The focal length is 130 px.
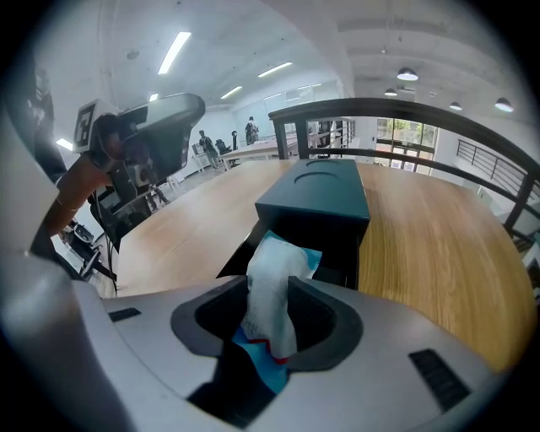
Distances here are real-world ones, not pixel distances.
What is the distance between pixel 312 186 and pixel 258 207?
94mm

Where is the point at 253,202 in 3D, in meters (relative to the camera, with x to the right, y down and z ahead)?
(-0.040, -0.035, 0.354)

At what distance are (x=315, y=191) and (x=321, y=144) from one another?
1.923 metres

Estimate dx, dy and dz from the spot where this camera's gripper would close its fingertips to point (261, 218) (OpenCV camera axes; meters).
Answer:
(-0.002, -0.047, 0.094)

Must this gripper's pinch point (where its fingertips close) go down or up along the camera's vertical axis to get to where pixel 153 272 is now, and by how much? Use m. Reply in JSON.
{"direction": "down", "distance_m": 0.072}

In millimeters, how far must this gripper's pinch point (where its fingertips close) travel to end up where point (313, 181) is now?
177

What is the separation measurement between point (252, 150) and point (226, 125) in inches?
260.53

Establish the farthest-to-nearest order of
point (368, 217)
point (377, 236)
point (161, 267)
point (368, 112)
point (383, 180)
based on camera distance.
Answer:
1. point (368, 112)
2. point (383, 180)
3. point (161, 267)
4. point (377, 236)
5. point (368, 217)

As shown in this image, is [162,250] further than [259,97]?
No

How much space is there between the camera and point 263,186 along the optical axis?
432mm

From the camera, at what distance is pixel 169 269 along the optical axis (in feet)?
0.690

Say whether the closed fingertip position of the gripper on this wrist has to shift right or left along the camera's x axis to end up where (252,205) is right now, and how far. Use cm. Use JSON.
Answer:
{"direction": "left", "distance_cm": 3.3}

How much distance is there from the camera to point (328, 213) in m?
0.143

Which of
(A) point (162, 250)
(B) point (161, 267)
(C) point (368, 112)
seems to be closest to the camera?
(B) point (161, 267)

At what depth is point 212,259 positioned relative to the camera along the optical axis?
21.7 cm

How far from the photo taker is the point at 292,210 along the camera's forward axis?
16.6 cm

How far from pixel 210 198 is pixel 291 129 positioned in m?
5.989

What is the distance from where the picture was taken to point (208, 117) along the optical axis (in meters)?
5.199

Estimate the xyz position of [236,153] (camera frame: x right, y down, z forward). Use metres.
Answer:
(-0.386, -0.765, 1.474)

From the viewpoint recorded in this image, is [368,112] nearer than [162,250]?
No

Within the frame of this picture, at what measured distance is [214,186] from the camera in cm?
55.2

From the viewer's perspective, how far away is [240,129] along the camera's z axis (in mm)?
6238

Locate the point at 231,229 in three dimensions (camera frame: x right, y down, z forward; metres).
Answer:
(-0.080, 0.034, 0.274)

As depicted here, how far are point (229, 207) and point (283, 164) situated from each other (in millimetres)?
373

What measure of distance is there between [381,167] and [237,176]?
62.7 centimetres

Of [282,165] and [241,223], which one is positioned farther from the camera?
[282,165]

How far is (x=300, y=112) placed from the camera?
53.3 centimetres
